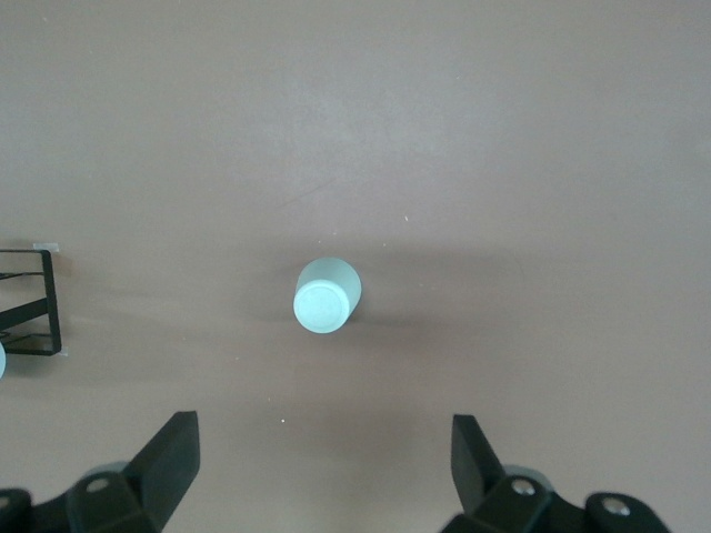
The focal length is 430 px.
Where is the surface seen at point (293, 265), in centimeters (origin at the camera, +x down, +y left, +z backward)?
(-0.3, 7.6, -51.1)

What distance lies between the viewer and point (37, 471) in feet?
1.89

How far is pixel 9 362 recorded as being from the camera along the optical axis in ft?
1.79

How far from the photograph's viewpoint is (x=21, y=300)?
1.723 feet

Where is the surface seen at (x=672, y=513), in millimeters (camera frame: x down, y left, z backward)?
(322, -413, -561)

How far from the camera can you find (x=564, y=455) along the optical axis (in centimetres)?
54.9

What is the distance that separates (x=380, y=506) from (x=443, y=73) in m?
0.55

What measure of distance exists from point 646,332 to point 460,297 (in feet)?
0.75

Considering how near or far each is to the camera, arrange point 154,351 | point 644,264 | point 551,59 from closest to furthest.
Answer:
point 551,59 < point 644,264 < point 154,351

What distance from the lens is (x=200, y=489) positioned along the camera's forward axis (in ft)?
1.88

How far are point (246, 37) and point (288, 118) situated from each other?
0.10m

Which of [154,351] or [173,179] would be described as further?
[154,351]

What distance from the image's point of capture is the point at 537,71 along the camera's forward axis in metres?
0.46

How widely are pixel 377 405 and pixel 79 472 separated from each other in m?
0.41

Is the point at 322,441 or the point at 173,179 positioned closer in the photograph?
the point at 173,179

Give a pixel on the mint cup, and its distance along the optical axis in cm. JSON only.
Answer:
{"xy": [324, 297], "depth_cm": 42.9}

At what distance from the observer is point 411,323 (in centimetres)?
52.0

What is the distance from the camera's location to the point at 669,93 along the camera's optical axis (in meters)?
0.46
